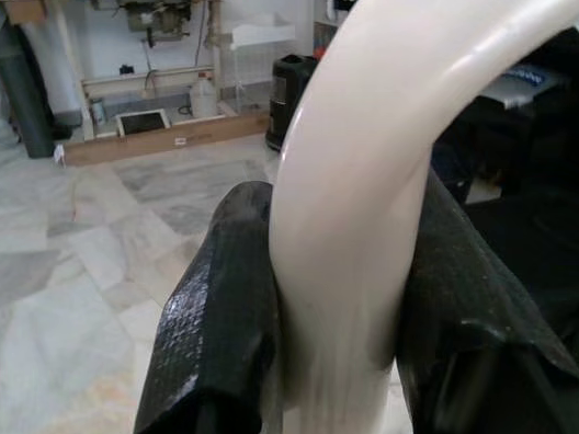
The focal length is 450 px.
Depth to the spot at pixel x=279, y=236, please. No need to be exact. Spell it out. Sixty-four millimetres
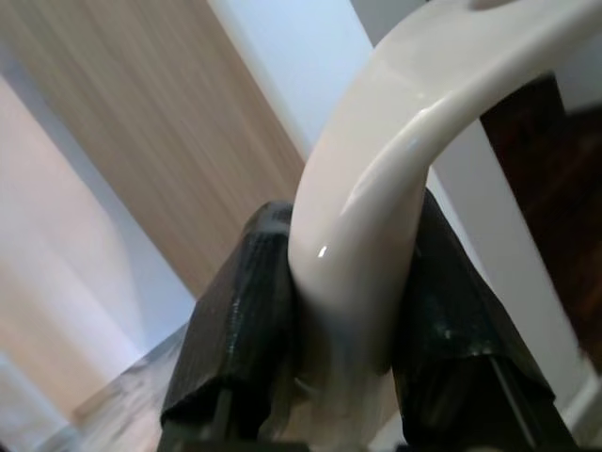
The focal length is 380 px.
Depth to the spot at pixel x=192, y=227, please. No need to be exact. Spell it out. Eight hundred ninety-five millimetres
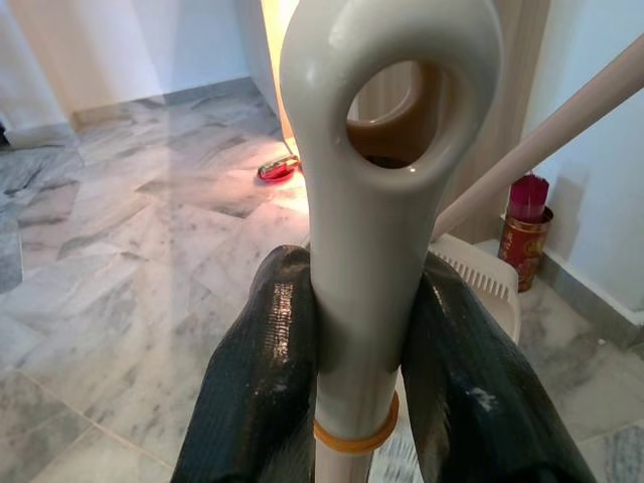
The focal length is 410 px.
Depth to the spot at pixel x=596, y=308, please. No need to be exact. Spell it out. Nine hundred forty-one millimetres
